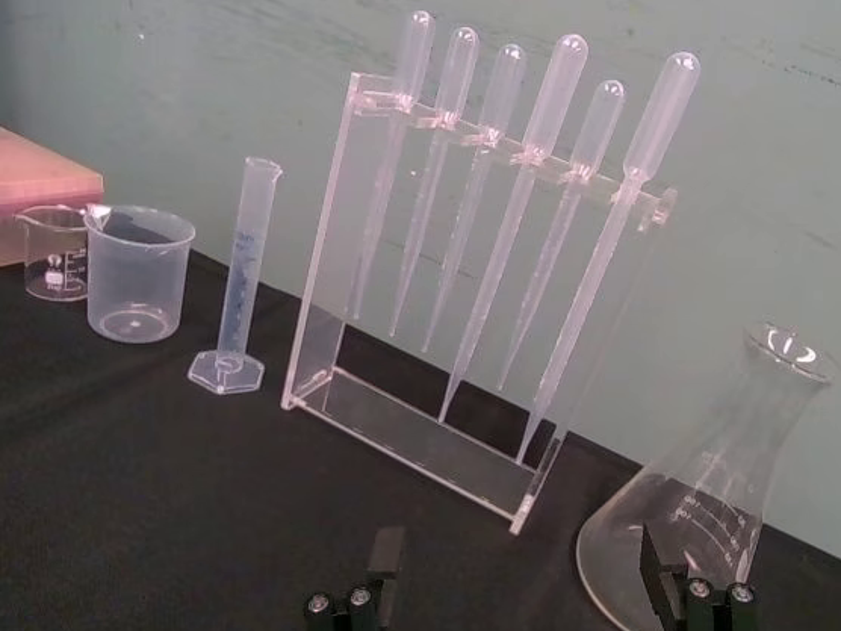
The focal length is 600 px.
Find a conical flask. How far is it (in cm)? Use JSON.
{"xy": [701, 498], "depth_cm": 26.3}
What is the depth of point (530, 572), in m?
0.299
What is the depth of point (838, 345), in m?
0.580
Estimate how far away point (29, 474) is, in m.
0.258
